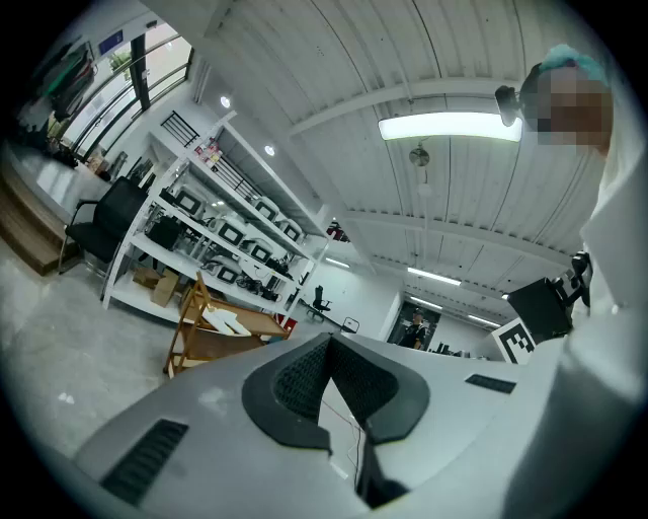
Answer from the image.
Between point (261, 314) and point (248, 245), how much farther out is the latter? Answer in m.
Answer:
around 0.48 metres
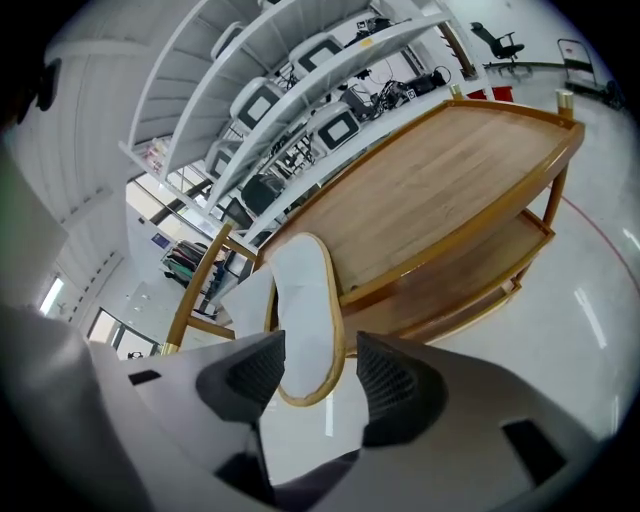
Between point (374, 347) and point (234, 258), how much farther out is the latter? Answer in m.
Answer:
around 1.56 metres
